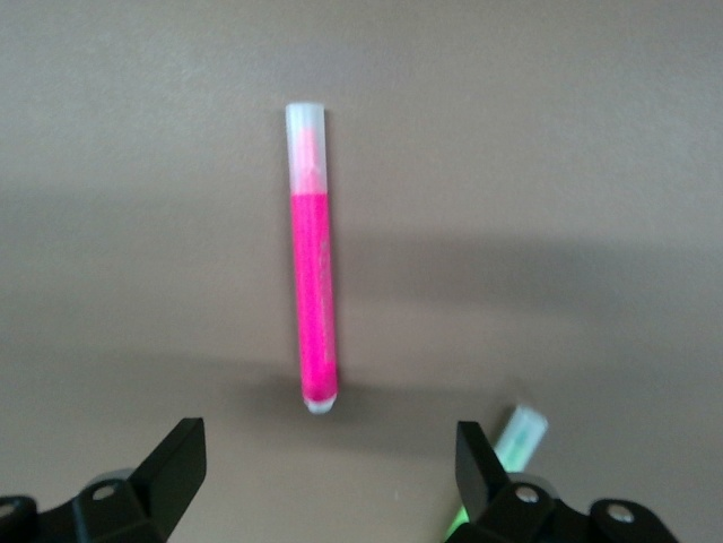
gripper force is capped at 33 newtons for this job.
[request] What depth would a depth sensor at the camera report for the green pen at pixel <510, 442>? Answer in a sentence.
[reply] The z-distance from the camera to the green pen at pixel <510, 442> is 20.7 cm.
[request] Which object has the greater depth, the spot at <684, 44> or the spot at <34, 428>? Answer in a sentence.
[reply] In this photo, of the spot at <684, 44> and the spot at <34, 428>, the more distant one is the spot at <34, 428>.
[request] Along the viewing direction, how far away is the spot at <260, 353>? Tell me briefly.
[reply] The spot at <260, 353> is at a depth of 20.4 cm.
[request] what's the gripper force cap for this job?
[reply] the gripper force is capped at 33 newtons.
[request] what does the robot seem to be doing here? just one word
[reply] grasping
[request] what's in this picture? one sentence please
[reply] a bright pink marker with a clear cap lies on a plain grey surface, with a green one partly hidden behind the black gripper fingers at the bottom.
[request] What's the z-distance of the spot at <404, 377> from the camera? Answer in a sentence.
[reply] The picture puts the spot at <404, 377> at a depth of 20.6 cm.
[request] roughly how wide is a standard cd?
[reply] a standard cd is about 12 cm across.
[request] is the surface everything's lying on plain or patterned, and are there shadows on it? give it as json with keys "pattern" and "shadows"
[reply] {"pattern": "plain", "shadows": true}
